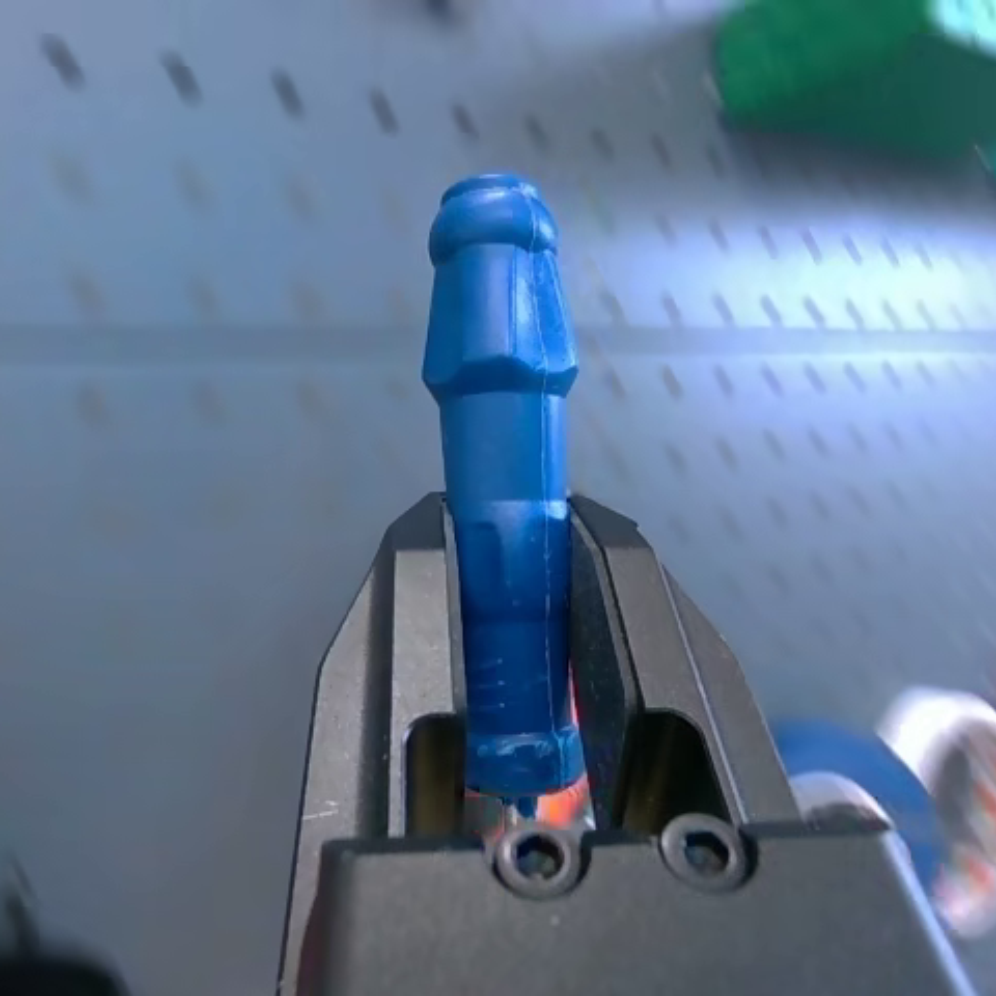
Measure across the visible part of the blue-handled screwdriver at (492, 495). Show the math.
Actual span ≈ 1.8 cm
Edge pixels: (446, 497), (566, 494)
Apparent span = √((566 − 446)² + (497 − 494)²) = 120 px
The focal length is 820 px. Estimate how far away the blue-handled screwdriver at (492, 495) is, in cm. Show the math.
Distance from the camera = focal length × actual span ÷ apparent span = 820 × 1.8 ÷ 120 = 12.3 cm
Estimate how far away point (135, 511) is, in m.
0.185
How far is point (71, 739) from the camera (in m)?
0.182
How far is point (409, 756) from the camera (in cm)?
8.3
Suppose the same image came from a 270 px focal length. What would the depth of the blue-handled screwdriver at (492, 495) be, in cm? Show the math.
Distance from the camera = focal length × actual span ÷ apparent span = 270 × 1.8 ÷ 120 = 4.0 cm
